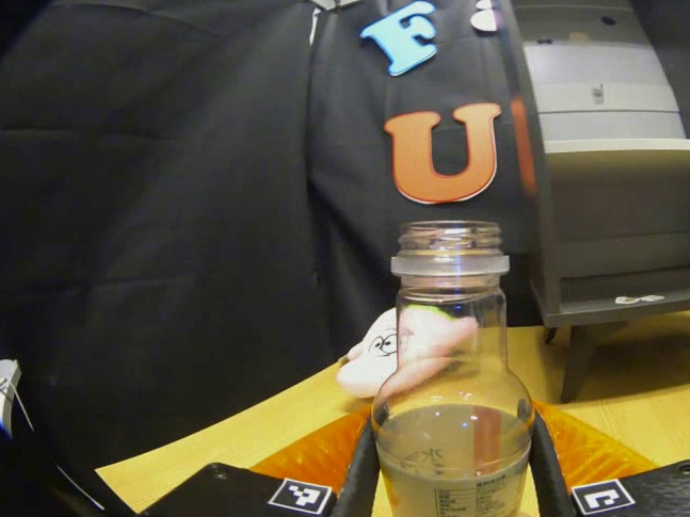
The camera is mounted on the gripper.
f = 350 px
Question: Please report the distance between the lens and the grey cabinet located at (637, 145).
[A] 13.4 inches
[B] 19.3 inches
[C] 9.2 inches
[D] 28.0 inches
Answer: C

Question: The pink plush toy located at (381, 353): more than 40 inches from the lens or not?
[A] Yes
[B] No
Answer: B

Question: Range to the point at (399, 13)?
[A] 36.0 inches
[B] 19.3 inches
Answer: A

